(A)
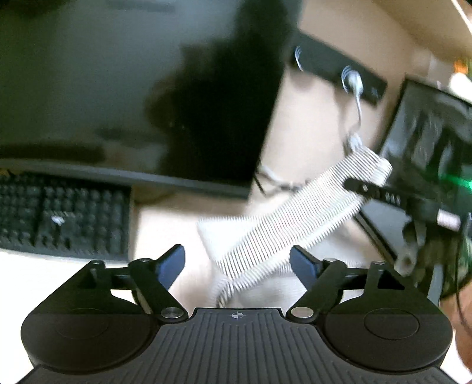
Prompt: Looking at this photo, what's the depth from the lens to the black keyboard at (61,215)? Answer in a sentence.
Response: The black keyboard at (61,215) sits about 238 mm away.

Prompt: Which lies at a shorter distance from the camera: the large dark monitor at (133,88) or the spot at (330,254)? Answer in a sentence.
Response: It's the large dark monitor at (133,88).

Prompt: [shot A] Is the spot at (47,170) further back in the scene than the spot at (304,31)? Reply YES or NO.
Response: NO

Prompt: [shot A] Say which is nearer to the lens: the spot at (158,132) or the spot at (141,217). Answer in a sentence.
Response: The spot at (158,132) is closer.

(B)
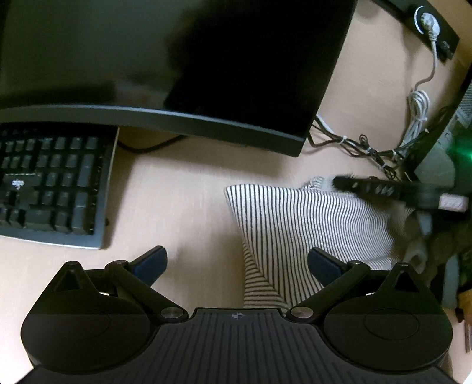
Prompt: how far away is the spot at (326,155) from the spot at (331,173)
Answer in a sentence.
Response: The distance is about 48 mm.

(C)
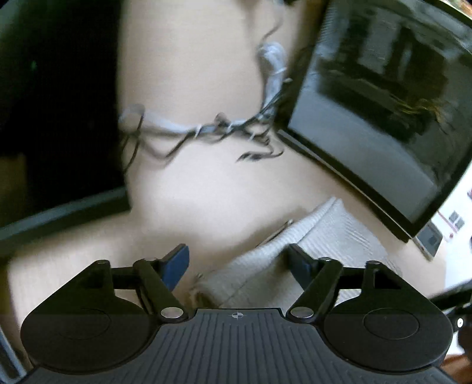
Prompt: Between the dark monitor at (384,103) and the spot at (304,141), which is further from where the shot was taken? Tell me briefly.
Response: The spot at (304,141).

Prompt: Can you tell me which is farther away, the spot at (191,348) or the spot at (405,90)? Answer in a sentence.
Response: The spot at (405,90) is the farther one.

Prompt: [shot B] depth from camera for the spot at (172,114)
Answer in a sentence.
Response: The spot at (172,114) sits about 149 mm away.

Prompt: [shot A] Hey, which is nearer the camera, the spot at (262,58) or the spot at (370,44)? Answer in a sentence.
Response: It looks like the spot at (262,58) is nearer.

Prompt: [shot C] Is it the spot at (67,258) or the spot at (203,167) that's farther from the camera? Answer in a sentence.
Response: The spot at (203,167), it's more distant.

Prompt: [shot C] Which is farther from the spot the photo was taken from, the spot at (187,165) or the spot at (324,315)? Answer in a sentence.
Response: It's the spot at (187,165).

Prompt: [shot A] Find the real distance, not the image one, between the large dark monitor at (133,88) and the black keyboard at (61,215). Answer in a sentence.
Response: My estimate is 192 mm.

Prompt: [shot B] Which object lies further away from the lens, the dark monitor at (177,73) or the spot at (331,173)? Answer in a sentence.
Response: I'd go with the spot at (331,173).

